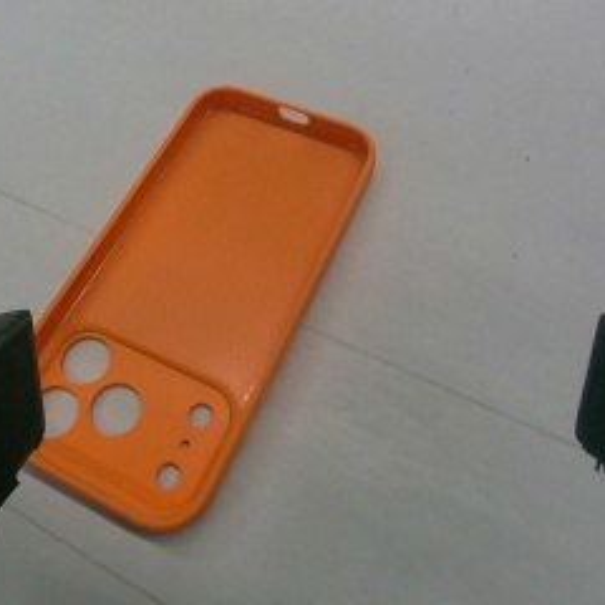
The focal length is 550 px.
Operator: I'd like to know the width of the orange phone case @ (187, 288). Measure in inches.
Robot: Roughly 3.1 in
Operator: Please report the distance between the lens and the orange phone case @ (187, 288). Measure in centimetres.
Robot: Roughly 19.1 cm
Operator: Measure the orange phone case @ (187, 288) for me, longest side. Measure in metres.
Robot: Roughly 0.157 m
